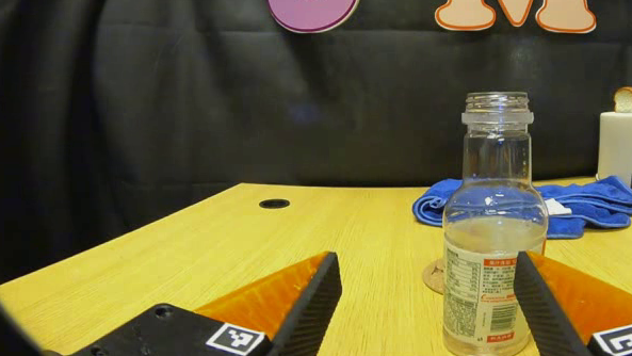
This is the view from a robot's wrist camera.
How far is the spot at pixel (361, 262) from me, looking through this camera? 369 millimeters
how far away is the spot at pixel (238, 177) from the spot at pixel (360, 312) 550 millimeters
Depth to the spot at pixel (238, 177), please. 766 millimeters
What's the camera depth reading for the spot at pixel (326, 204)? 602 millimeters
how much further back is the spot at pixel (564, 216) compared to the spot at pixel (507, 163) 181 millimeters
